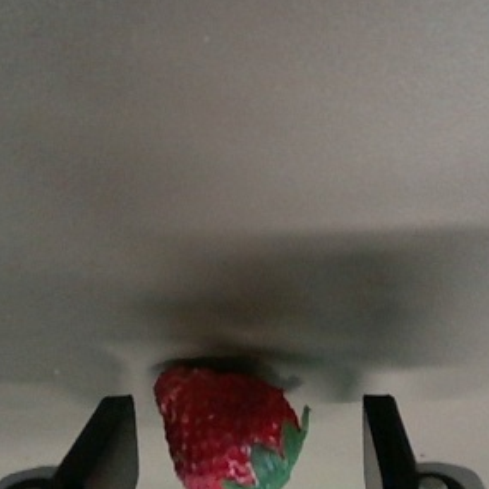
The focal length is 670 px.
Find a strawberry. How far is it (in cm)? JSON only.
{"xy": [237, 434], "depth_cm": 14.7}
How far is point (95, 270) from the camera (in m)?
0.143
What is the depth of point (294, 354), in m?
0.163
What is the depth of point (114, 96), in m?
0.114
